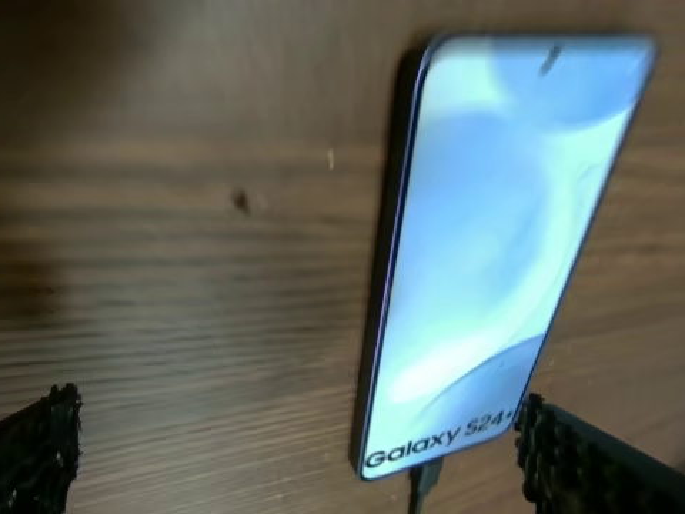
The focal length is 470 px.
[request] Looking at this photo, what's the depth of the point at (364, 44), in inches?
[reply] 4.1 in
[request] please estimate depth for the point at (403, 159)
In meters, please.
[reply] 0.115 m
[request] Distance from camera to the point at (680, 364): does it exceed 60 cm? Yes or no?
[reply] no
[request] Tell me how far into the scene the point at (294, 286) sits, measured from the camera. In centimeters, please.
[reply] 12.9 cm
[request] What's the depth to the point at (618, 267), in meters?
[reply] 0.192 m
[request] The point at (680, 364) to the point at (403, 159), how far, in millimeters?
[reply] 242 mm
